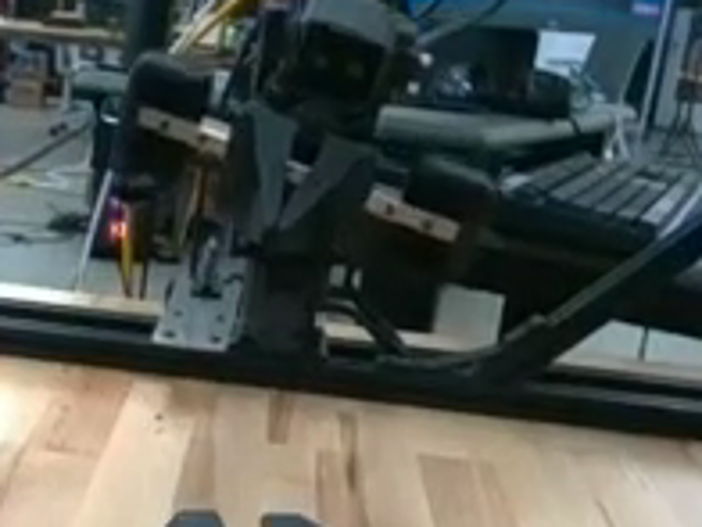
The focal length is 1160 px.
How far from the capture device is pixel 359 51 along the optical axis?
22.96 inches

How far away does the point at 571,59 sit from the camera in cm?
145.0

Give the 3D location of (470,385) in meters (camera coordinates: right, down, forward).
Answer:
(0.077, 0.083, 0.808)

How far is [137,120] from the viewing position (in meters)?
0.598

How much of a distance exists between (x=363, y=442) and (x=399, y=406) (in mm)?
77

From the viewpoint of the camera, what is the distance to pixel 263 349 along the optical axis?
0.778 metres

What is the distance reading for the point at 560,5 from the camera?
54.18 inches

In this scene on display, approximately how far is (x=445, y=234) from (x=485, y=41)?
0.756 metres

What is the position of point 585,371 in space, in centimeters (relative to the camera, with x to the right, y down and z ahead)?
(16.1, 7.8, 86.2)

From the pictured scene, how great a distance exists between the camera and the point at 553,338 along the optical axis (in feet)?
2.700

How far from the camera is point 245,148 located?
581 millimetres

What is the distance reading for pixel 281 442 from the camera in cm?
68.8

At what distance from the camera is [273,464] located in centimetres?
65.0

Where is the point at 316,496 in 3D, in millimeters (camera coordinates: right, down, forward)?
(-20, 125, 621)

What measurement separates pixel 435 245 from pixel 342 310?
21.8 cm
